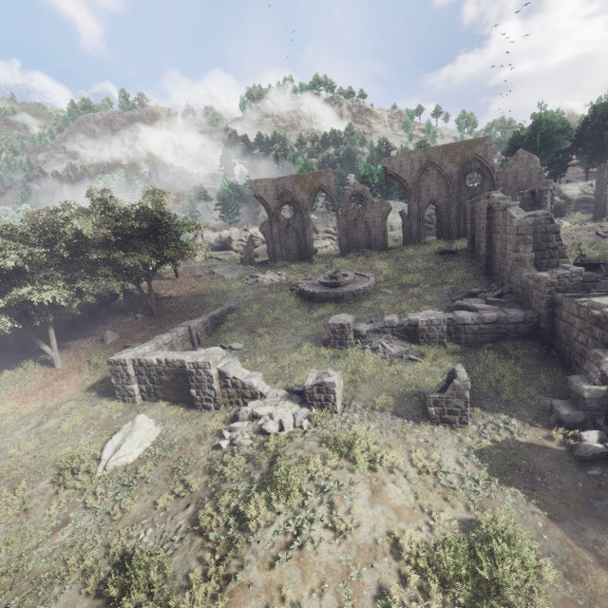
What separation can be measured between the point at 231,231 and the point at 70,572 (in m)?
50.6

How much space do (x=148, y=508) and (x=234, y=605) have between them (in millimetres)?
4955

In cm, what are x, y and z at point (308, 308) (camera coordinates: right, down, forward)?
(32, 32, 2258)

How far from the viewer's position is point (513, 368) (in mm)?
12828

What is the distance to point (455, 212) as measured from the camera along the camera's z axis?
3228 centimetres

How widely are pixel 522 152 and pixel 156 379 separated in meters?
36.5

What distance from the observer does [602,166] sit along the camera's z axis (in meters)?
27.3

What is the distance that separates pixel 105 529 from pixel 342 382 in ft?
30.5

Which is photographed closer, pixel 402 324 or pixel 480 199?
pixel 402 324

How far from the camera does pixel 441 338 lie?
1510 cm

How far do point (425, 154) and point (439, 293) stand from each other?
18673 mm

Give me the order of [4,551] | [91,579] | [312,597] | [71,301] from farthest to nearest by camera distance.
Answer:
[71,301], [4,551], [91,579], [312,597]

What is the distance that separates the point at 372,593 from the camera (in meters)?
6.62

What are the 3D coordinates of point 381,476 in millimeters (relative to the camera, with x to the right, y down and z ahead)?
(2296, 5114, 9016)

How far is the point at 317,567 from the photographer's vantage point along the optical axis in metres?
6.96

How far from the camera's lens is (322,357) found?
16.3 meters

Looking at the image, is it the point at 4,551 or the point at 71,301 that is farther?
the point at 71,301

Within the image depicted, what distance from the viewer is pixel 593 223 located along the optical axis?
2725 cm

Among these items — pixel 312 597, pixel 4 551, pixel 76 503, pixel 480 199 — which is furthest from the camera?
pixel 480 199

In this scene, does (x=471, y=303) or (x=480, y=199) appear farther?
(x=480, y=199)

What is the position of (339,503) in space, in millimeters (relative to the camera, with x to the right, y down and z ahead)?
(975, 5447, 8320)

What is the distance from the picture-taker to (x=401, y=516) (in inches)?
319

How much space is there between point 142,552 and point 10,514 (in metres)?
5.77
